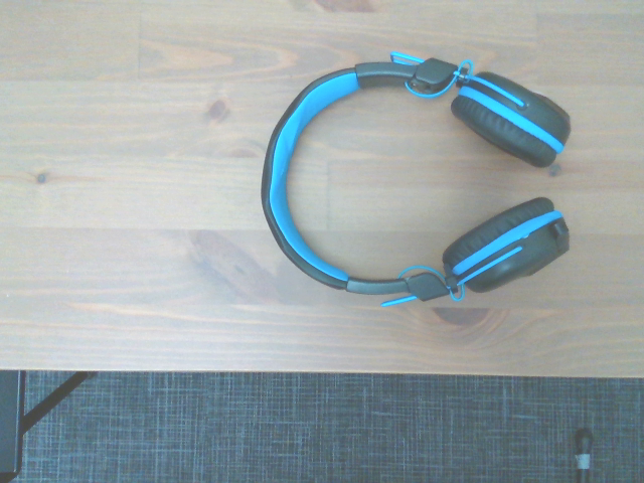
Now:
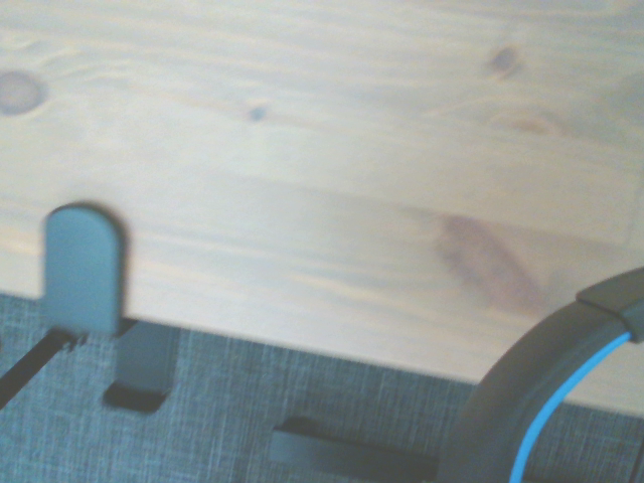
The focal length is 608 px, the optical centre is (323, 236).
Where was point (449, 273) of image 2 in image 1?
[203, 278]
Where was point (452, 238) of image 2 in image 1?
[199, 251]
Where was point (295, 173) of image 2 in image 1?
[69, 222]
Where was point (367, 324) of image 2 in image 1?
[147, 333]
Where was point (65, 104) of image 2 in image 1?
out of view
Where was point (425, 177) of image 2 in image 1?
[169, 208]
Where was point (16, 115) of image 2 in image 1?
out of view
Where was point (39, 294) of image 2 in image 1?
out of view
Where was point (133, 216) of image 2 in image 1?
out of view
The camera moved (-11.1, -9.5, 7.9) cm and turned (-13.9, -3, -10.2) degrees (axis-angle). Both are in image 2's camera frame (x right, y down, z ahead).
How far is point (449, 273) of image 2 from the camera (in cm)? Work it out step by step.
Same point in image 1: (203, 278)
Lens distortion: small
Without the rotation = (203, 278) rotated by (13.9, 3, 10.2) degrees = (242, 111)
Disparity in x = 242 - 449 = -207 px
Pixels from centre = 242 - 323 = -81 px
Depth = (focal length * move right - pixels from centre * move ahead) / disparity = (608 * (-11.1) - (-81) * 7.9) / (-207) = (-6748.8 - (-639.9)) / (-207) = -6108.9 / (-207) = 29.5 cm
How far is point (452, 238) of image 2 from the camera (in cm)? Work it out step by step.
Same point in image 1: (199, 251)
Lens distortion: small
Without the rotation = (199, 251) rotated by (13.9, 3, 10.2) degrees = (241, 83)
Disparity in x = 241 - 452 = -211 px
Pixels from centre = 241 - 323 = -82 px
Depth = (focal length * move right - pixels from centre * move ahead) / disparity = (608 * (-11.1) - (-82) * 7.9) / (-211) = (-6748.8 - (-647.8)) / (-211) = -6101 / (-211) = 28.9 cm
